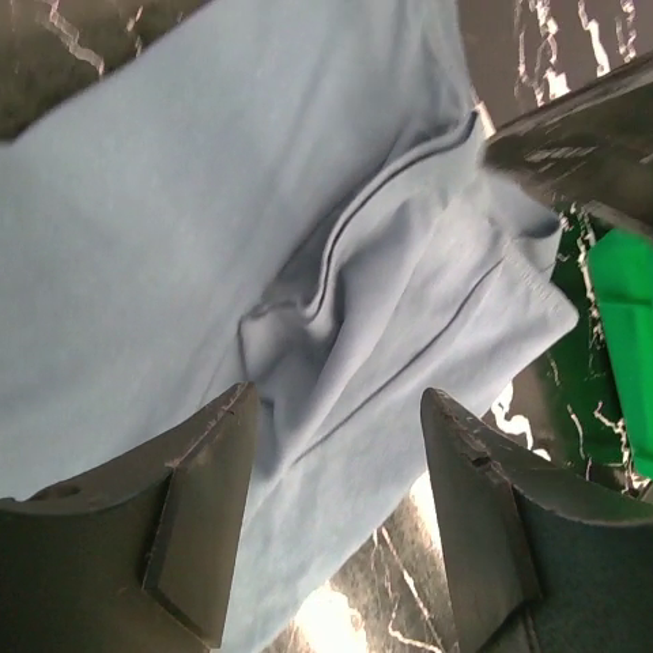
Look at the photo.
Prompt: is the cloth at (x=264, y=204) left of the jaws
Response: yes

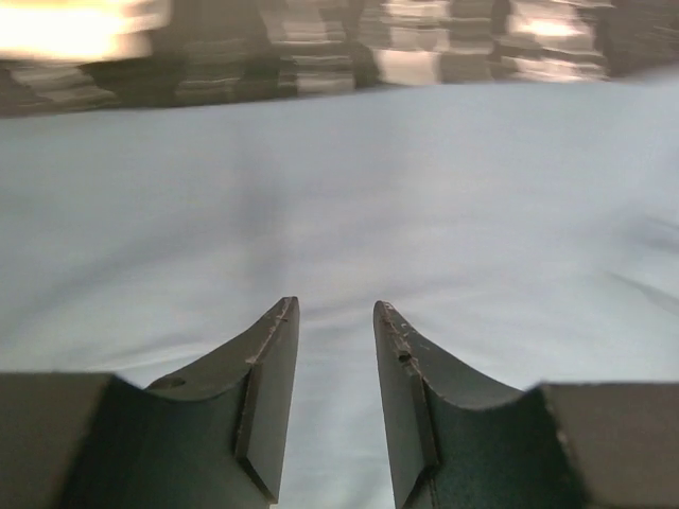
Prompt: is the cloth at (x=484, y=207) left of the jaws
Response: no

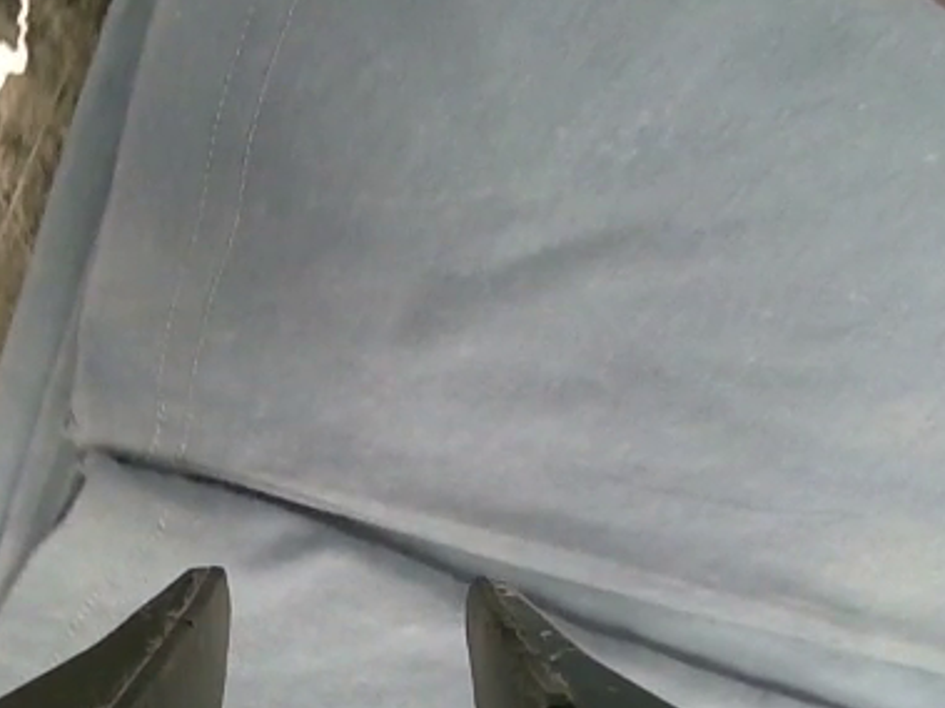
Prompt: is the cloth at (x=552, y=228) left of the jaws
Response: no

